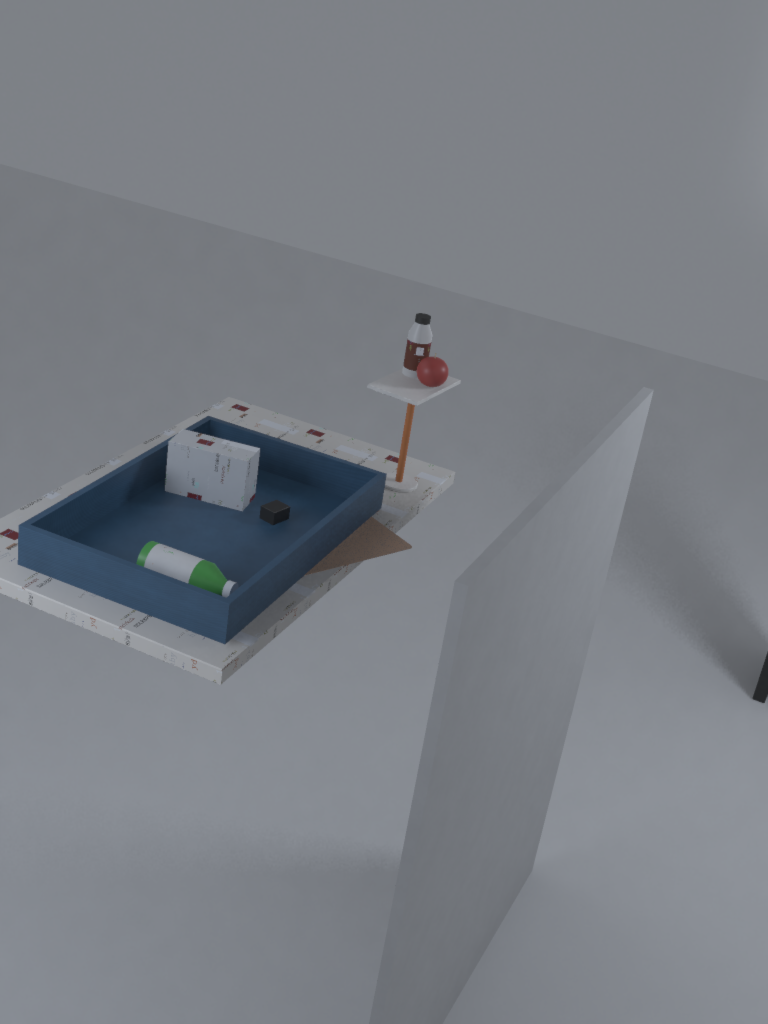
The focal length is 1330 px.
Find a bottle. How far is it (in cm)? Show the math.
Pixel: (417, 344)
Endpoints: (413, 377), (423, 313)
Size in the image = sqrt((423 - 413)^2 + (377 - 313)^2) = 65 px
Actual size ≈ 12.9 cm
Depth = focal length * actual size / size in the image = 1330 * 12.9 / 65 = 264.0 cm
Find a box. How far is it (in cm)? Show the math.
Pixel: (212, 469)
Endpoints: (167, 458), (256, 481)
Size in the image = sqrt((256 - 167)^2 + (481 - 458)^2) = 92 px
Actual size ≈ 17.1 cm
Depth = focal length * actual size / size in the image = 1330 * 17.1 / 92 = 247.2 cm
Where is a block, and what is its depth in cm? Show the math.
Pixel: (274, 512)
Endpoints: (260, 518), (289, 506)
Size in the image = sqrt((289 - 260)^2 + (518 - 506)^2) = 31 px
Actual size ≈ 5.7 cm
Depth = focal length * actual size / size in the image = 1330 * 5.7 / 31 = 244.5 cm
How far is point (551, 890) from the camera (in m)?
3.051
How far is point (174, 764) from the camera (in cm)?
325.7
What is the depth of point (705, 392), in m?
6.211
